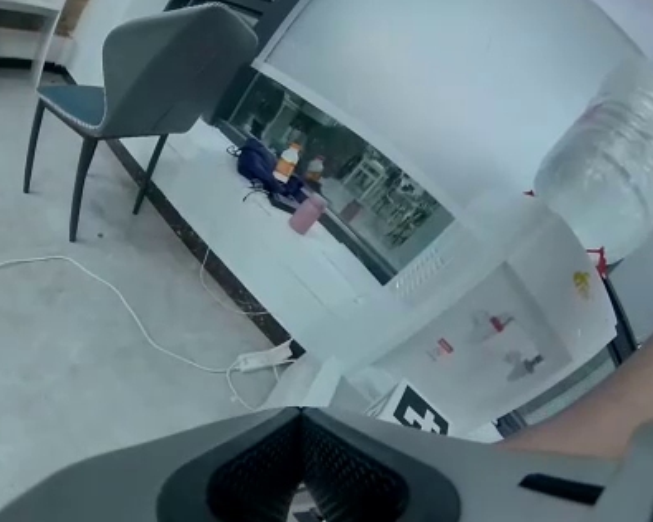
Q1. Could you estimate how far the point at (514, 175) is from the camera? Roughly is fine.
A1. 0.84 metres

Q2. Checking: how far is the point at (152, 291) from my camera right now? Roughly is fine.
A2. 0.74 metres

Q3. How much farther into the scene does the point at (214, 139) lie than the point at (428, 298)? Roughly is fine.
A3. 0.66 metres

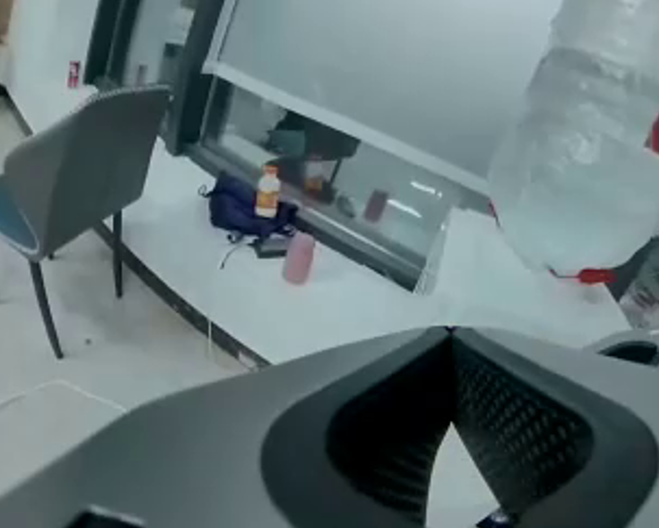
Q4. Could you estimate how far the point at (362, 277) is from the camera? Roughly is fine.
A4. 1.14 metres

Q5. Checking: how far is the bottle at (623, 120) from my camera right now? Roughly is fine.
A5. 0.22 metres

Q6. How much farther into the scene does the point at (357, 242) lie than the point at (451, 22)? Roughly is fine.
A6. 0.47 metres

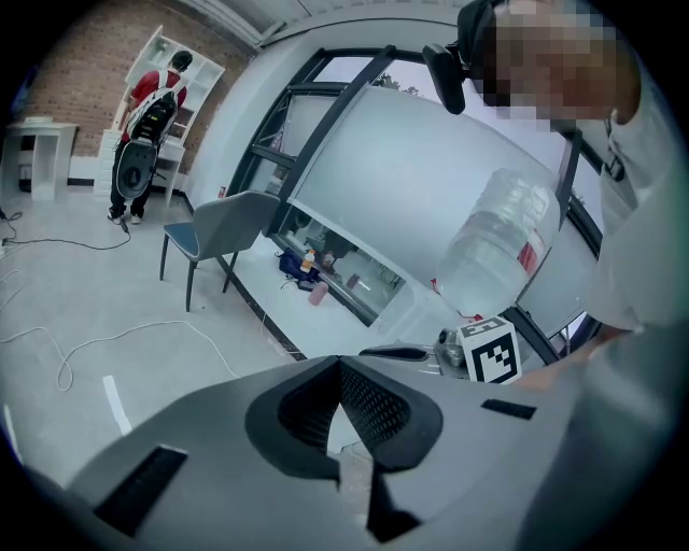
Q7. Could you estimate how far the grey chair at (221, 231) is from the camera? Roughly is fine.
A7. 0.61 metres

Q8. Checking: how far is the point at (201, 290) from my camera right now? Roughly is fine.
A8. 0.98 metres

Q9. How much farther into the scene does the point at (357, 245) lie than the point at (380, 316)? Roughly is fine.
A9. 0.50 metres

